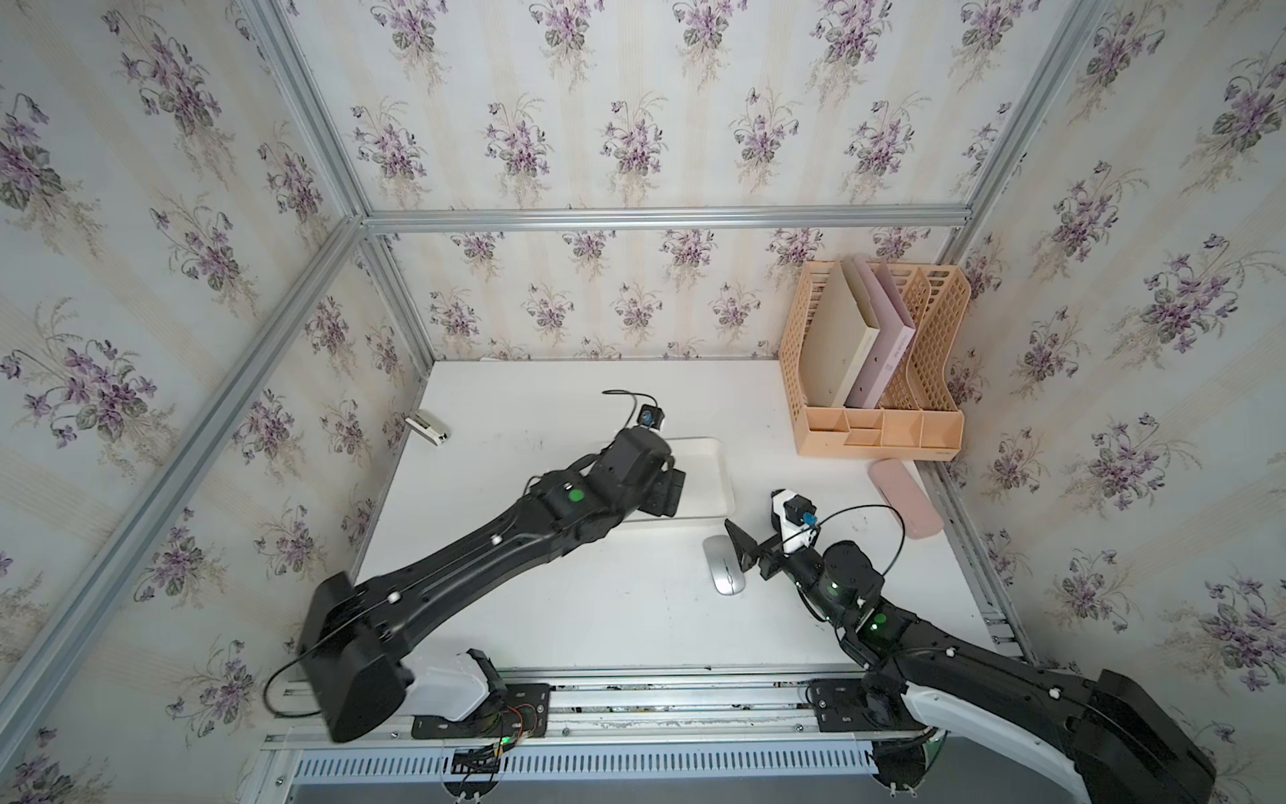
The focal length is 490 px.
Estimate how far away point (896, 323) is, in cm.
87.9
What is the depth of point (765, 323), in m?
1.208
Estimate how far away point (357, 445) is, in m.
0.977
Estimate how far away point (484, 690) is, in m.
0.618
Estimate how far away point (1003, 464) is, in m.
0.928
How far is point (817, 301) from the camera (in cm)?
111.2
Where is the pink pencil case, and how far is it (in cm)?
(897, 484), 98.7 cm
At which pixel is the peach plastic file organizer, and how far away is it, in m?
(918, 415), 1.015 m
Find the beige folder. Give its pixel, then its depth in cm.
(838, 336), 101.8 cm
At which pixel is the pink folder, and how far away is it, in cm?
(894, 337), 88.2 cm
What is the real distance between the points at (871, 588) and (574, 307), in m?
0.859
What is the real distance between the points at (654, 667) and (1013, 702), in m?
0.485
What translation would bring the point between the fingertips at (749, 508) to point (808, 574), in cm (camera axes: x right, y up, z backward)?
6.1, -7.1, 10.4
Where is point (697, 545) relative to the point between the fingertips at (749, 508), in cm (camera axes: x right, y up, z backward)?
-7.0, -9.8, -12.9
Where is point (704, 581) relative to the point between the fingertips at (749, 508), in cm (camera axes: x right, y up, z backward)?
-6.2, -14.9, -8.4
